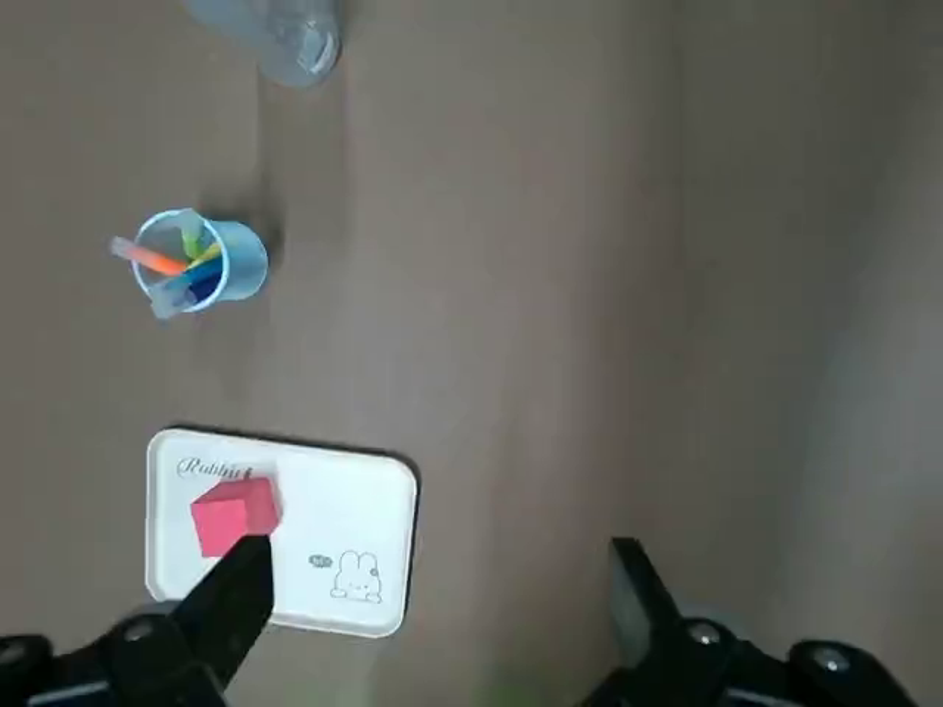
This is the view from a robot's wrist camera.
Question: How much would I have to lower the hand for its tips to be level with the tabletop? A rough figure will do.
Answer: 451 mm.

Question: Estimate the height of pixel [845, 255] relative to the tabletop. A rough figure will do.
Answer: 0 mm.

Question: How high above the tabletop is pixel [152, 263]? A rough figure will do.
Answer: 96 mm.

